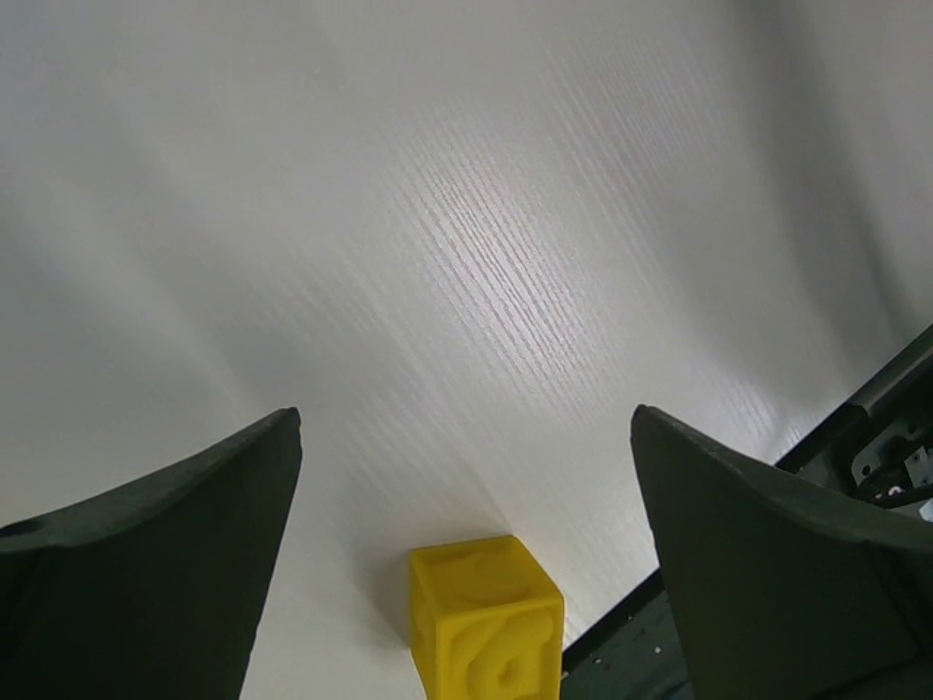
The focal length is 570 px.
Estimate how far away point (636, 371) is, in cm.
28.3
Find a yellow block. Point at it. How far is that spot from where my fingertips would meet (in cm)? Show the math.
Where the fingertips would meet: pixel (464, 422), depth ≈ 14.9 cm
Yellow block: pixel (487, 608), depth ≈ 22.4 cm
Ahead = object depth - fingertip depth = 22.4 - 14.9 = 7.5 cm
Right of the fingertips ≈ 0.8 cm
Down from the fingertips ≈ 8.2 cm
Total distance = sqrt(ahead^2 + right^2 + down^2) = sqrt(7.5^2 + 0.8^2 + 8.2^2) = 11.1 cm
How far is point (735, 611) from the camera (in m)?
0.09
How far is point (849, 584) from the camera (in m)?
0.06
